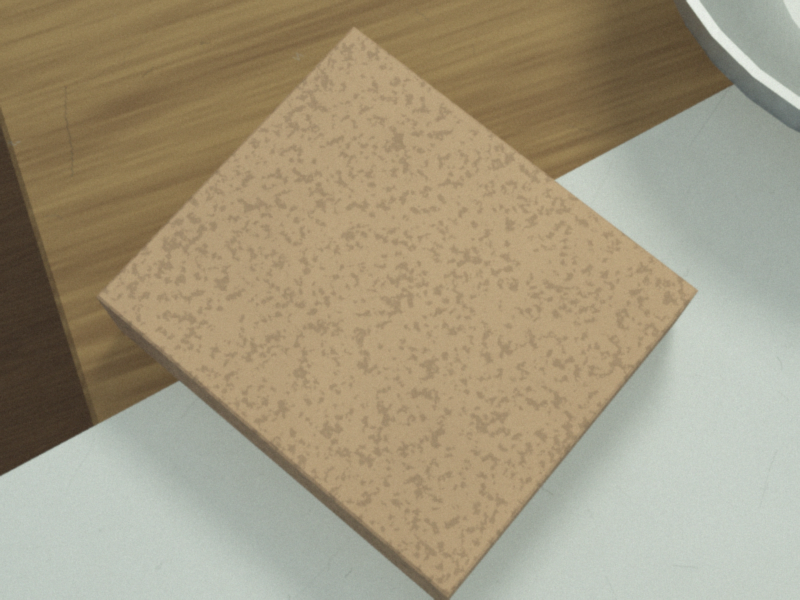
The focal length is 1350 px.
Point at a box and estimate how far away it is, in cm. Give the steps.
Position in the image: (397, 310)
Edges: (223, 163), (571, 448)
Apparent span = sqrt((571 - 223)**2 + (448 - 163)**2) = 450 px
True span ~ 12.8 cm
Depth = focal length * true span / apparent span = 1350 * 12.8 / 450 = 38.4 cm
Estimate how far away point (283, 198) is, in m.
0.39
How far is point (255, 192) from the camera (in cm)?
38.9
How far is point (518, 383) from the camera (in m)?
0.37
